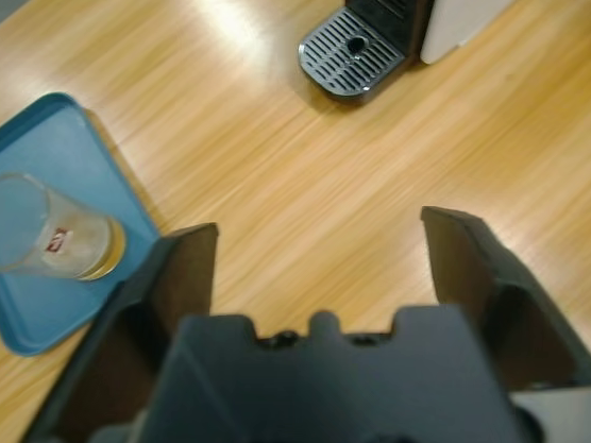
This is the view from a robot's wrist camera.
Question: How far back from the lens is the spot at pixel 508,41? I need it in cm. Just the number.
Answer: 30.5

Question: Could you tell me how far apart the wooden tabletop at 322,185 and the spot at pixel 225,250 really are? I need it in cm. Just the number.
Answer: 10.7

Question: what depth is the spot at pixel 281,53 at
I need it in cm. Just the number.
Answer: 34.0

